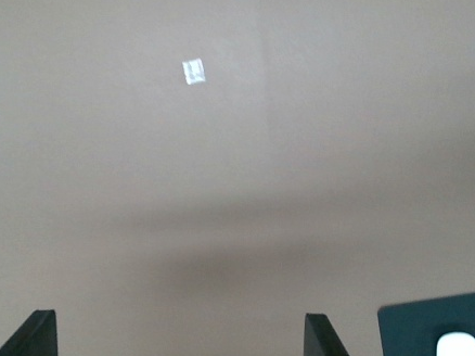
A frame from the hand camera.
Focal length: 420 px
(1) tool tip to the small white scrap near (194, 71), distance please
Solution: About 434 mm
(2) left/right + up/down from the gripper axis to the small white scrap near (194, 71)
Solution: 9 mm to the left; 149 mm up
